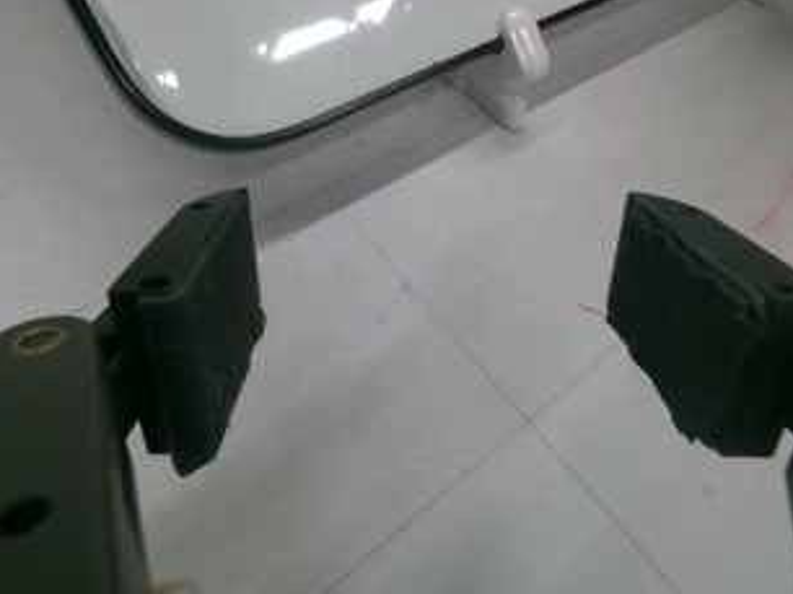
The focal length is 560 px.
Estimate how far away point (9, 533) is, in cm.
5.0
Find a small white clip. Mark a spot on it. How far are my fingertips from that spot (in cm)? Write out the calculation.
Where the fingertips would meet: pixel (426, 258), depth ~ 10.8 cm
Small white clip: pixel (491, 81), depth ~ 19.2 cm
Forward = object depth - fingertip depth = 19.2 - 10.8 = 8.4 cm
Right of the fingertips ~ 2.6 cm
Down from the fingertips ~ -6.4 cm
Distance = sqrt(forward**2 + right**2 + down**2) = sqrt(8.4**2 + 2.6**2 + (-6.4)**2) = 10.9 cm
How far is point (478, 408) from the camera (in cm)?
14.5
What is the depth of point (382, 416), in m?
0.141
